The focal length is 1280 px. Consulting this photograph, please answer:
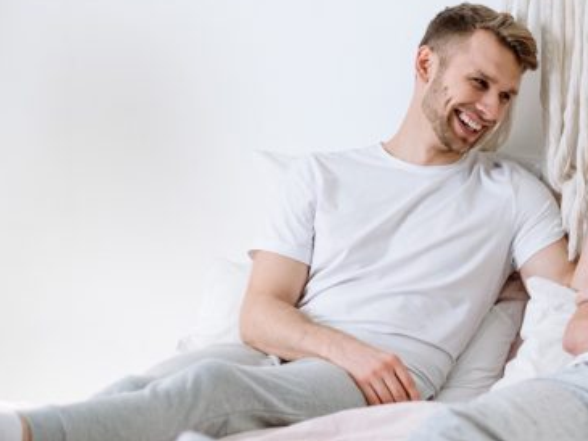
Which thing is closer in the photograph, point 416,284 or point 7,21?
point 416,284

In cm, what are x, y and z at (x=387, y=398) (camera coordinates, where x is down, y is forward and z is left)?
(27, 191, -14)

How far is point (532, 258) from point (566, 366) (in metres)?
0.36

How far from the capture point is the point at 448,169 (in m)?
2.19

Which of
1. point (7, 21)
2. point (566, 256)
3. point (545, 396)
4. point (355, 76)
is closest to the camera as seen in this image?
point (545, 396)

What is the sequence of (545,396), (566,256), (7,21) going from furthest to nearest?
1. (7,21)
2. (566,256)
3. (545,396)

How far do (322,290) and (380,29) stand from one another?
599 mm

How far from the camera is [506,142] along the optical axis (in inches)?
91.1

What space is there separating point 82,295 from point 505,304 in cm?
118

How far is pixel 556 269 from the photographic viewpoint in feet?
6.74

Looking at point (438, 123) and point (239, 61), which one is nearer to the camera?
point (438, 123)

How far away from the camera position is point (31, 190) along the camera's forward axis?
304cm

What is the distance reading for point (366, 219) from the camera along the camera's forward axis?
2.18 meters

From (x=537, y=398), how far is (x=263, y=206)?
122cm

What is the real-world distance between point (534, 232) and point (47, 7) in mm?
1402

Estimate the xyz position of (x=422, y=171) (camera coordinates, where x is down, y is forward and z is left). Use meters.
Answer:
(-0.08, 2.20, -0.22)

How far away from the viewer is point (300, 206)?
223 cm

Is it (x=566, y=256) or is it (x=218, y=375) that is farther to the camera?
(x=566, y=256)

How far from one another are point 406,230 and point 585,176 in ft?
1.03

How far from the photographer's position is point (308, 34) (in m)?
2.60

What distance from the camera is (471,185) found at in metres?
2.16

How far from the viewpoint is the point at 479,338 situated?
209cm

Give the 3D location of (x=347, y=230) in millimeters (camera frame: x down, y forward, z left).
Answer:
(18, 2177, -90)
